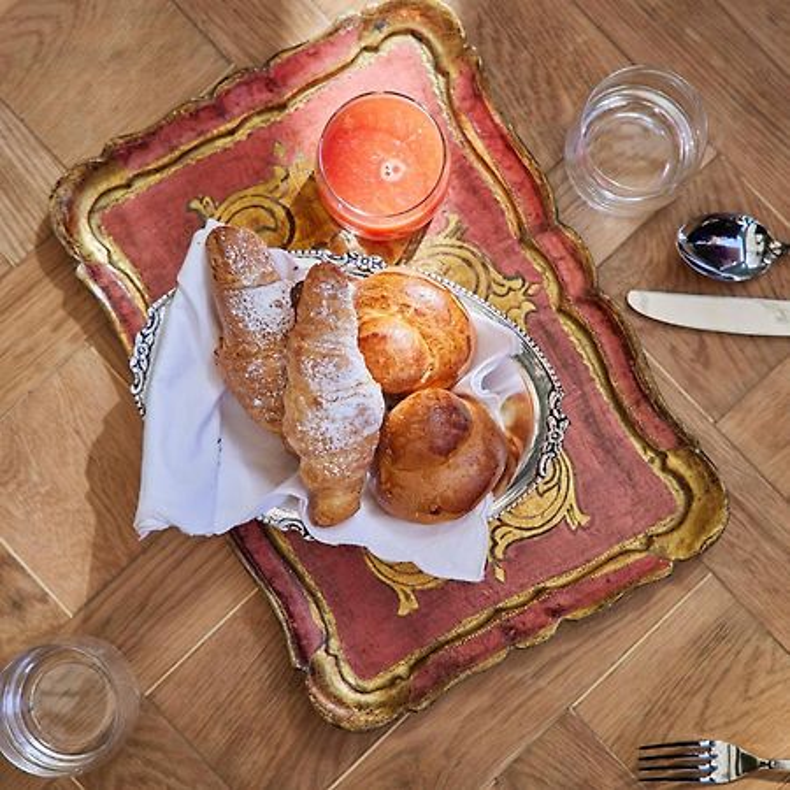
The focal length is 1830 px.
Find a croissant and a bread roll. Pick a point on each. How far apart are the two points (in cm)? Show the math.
Croissant: at (329, 397), depth ≈ 92.1 cm
Bread roll: at (438, 457), depth ≈ 93.4 cm
Difference in the image plane ≈ 6.3 cm
Depth difference = 93.4 - 92.1 = 1.3 cm
Total distance = √(difference in the image plane² + depth difference²) = √(6.3² + 1.3²) = 6.4 cm
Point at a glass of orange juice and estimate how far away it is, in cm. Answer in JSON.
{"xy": [381, 165], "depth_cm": 104.5}
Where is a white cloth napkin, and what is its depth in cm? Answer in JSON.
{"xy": [255, 460], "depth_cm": 98.4}
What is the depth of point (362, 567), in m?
1.073
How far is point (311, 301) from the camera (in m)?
0.929
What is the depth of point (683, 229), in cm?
108.4
